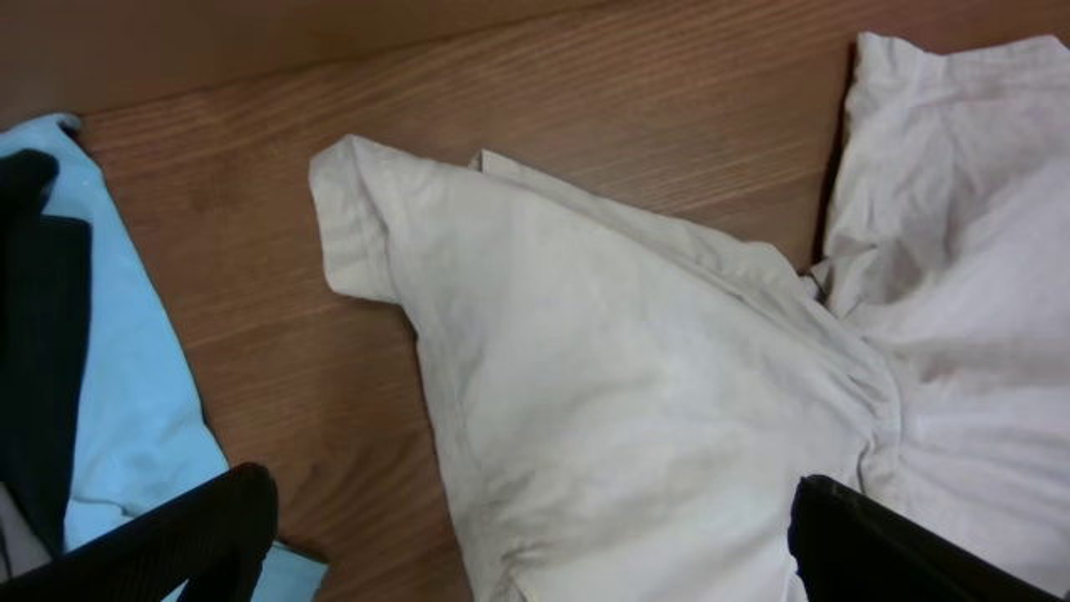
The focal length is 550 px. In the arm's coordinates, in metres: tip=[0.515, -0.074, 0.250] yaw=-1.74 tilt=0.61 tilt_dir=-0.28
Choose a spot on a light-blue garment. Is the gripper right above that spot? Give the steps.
Light-blue garment: at (146, 450)
Spot straight below the gripper: (503, 417)
Error right in the picture ≈ -0.214 m
Error up in the picture ≈ -0.022 m
Picture right, in the arm's axes = (cos(yaw), sin(yaw)) = (cos(-1.74), sin(-1.74)) = (-0.168, -0.986)
Picture up, in the arm's axes = (-sin(yaw), cos(yaw)) = (0.986, -0.168)
Move = error right × picture right + error up × picture up = -0.214 × (-0.168, -0.986) + (-0.022) × (0.986, -0.168) = (0.014, 0.215) m
New position = tip + move = (0.515, -0.074) + (0.014, 0.215) = (0.529, 0.141) m
Distance to move = √(0.014² + 0.215²) = 0.215 m
Lined up (within 0.02 m)? 0.215 ≥ 0.02, so no
